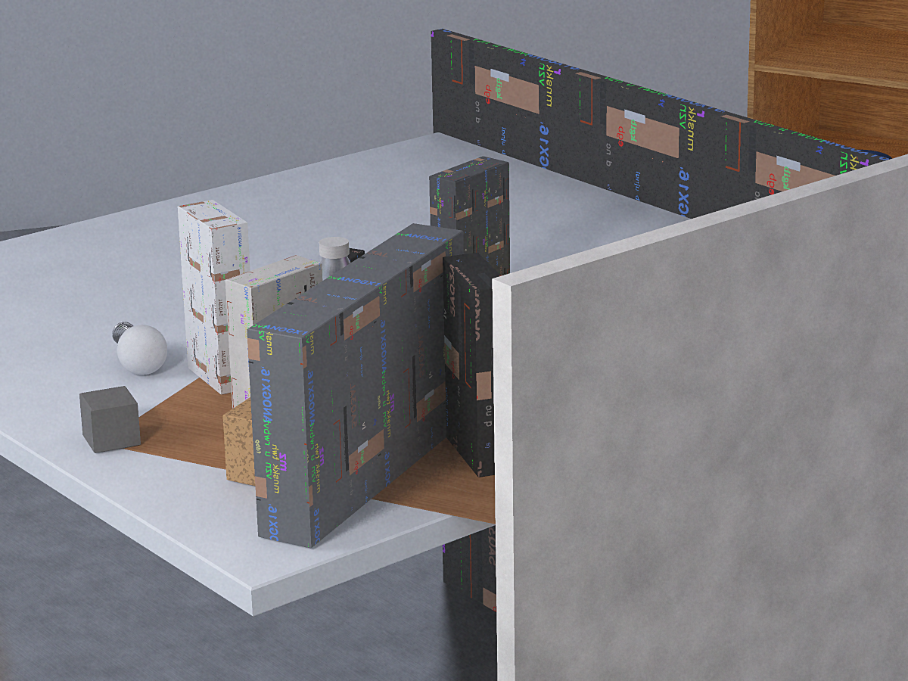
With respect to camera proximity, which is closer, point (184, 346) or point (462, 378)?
point (462, 378)

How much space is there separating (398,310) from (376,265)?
48 millimetres

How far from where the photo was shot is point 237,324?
89.86 inches

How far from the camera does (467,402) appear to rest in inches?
88.13

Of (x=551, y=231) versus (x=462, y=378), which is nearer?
(x=462, y=378)

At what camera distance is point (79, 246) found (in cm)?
287.6

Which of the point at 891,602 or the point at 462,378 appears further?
the point at 462,378

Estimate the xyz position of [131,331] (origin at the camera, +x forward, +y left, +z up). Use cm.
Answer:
(247.4, 33.6, 1.0)

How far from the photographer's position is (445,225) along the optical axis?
2.57 meters

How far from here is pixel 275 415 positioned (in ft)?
6.80

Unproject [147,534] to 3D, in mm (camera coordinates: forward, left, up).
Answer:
(2167, 279, -177)

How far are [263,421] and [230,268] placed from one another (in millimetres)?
347

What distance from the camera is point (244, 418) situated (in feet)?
7.24

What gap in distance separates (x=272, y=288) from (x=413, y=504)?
25.7 cm

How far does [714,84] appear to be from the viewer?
17.854ft

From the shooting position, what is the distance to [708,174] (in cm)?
288.5

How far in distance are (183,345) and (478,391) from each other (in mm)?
483
